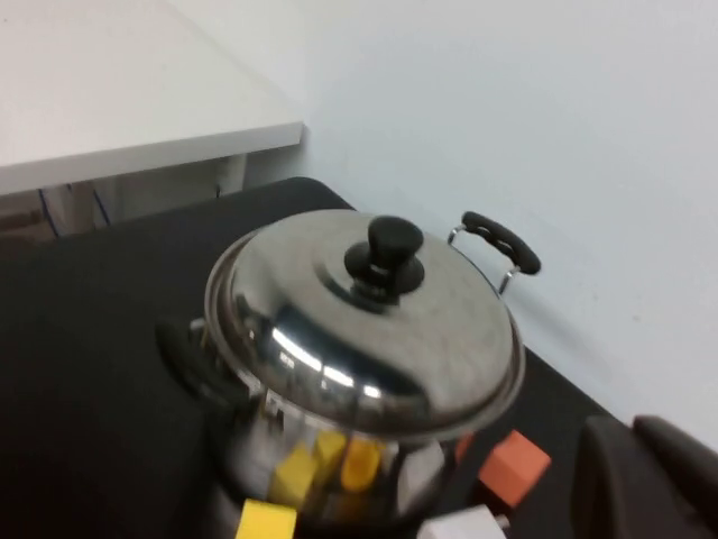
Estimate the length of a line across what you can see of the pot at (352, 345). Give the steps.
Physical span: about 20.9 cm
Edge pixels: (228, 248), (463, 434)
Apparent span = sqrt((463 - 228)^2 + (434 - 248)^2) = 300 px
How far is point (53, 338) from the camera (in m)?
0.552
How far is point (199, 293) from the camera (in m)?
0.632
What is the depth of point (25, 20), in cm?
93.9
